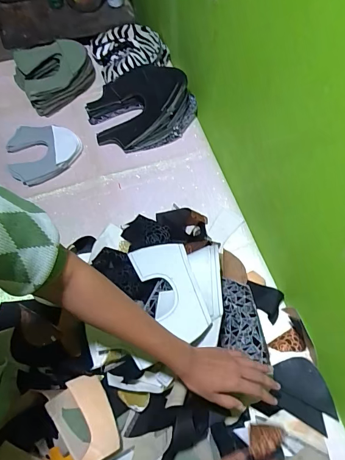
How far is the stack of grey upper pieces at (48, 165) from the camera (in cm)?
79.7
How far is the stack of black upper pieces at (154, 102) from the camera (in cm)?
81.9
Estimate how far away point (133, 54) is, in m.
0.860
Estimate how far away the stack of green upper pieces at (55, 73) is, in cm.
86.2
